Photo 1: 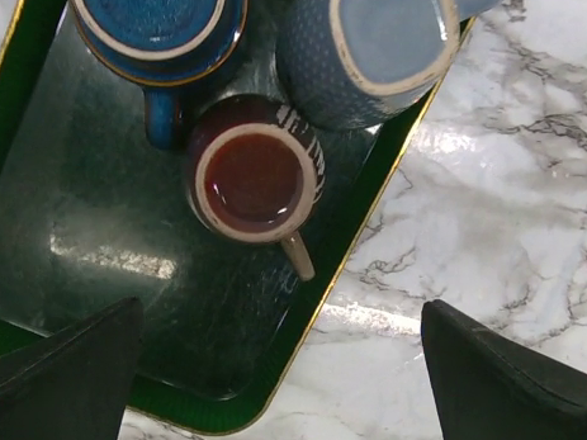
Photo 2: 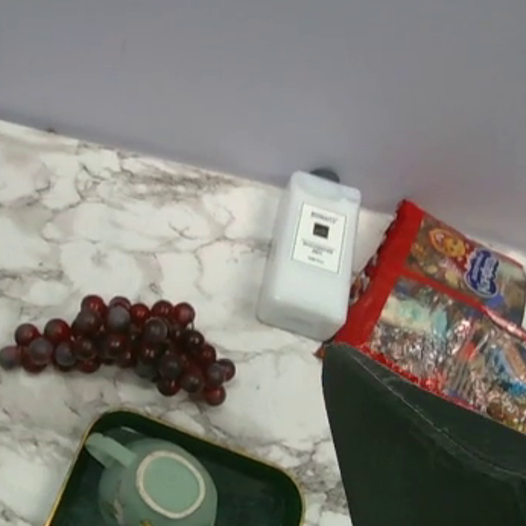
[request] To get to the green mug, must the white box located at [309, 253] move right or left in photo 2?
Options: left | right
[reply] left
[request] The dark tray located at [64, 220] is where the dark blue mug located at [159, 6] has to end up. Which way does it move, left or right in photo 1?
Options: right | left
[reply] left
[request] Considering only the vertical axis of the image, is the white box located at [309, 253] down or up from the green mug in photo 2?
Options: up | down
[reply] up
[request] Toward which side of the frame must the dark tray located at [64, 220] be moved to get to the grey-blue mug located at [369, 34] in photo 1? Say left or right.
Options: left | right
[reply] right
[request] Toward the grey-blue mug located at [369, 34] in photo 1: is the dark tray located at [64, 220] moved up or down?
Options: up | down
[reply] up
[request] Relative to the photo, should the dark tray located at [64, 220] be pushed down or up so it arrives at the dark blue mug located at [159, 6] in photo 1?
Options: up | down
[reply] up
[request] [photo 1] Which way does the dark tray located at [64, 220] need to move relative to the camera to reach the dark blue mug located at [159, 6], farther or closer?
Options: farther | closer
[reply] closer
